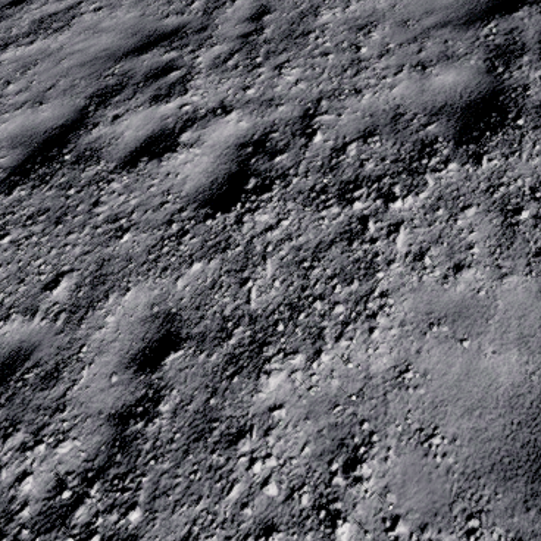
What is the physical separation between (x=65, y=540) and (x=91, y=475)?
305 millimetres

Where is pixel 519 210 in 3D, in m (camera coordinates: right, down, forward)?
(1.76, -0.42, 3.06)

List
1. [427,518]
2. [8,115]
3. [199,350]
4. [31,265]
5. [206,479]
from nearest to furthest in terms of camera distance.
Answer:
[427,518] → [206,479] → [199,350] → [31,265] → [8,115]

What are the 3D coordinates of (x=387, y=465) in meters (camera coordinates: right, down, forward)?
(0.63, 1.01, 2.54)

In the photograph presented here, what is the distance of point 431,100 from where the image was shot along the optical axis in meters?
3.87

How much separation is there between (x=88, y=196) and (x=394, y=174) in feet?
8.69

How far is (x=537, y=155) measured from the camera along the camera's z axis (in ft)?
10.7

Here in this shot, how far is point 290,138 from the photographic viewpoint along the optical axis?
407cm

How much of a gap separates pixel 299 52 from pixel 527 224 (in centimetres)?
305

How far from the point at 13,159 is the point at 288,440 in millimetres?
3925

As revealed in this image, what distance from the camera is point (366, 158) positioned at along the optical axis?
146 inches

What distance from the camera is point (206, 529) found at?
8.75 ft

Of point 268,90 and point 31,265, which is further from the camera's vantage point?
point 268,90

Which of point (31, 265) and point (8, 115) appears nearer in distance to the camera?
point (31, 265)

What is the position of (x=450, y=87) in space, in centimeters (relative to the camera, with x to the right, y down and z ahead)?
(163, -165, 389)

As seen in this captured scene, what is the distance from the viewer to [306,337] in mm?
3048

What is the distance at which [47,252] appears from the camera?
408 cm

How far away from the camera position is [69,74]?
5613mm

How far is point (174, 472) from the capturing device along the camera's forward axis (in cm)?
286

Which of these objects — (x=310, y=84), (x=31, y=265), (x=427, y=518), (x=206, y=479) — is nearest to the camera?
(x=427, y=518)

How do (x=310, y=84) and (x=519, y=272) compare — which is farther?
(x=310, y=84)

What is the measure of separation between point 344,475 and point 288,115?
9.92 feet

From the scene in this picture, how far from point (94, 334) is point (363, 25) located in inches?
156
